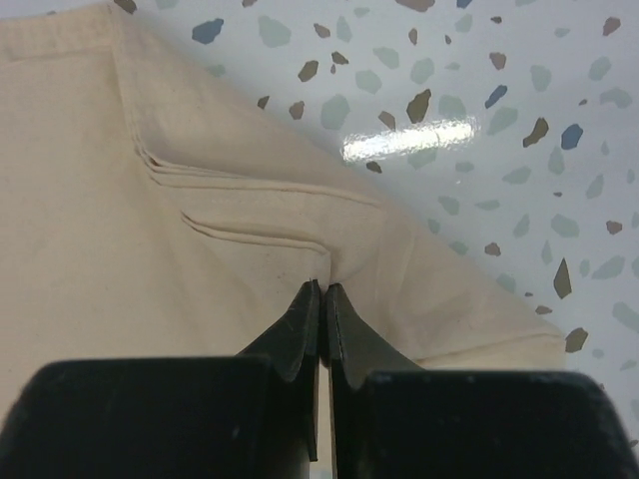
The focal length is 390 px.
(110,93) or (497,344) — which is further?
(497,344)

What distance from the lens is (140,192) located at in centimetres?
22.8

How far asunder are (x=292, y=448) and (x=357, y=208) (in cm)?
15.9

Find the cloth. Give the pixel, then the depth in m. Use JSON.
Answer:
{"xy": [150, 230], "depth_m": 0.233}

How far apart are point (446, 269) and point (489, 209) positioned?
0.05 metres

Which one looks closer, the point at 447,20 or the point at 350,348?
the point at 350,348

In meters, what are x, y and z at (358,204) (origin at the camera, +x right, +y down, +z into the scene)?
(0.017, -0.022, 0.209)

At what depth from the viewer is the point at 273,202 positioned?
206 mm

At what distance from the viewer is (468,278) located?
0.771ft

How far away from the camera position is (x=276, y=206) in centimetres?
20.6

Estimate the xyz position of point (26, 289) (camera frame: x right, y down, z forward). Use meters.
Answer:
(-0.187, 0.027, 0.241)

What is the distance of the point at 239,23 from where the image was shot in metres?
0.22

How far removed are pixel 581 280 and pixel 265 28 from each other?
25.1 cm

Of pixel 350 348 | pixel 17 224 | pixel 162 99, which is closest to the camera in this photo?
pixel 350 348

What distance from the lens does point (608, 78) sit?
22.9cm

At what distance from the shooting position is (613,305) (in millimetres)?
259

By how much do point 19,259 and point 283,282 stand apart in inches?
6.57

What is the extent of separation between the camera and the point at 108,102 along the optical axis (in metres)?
0.22
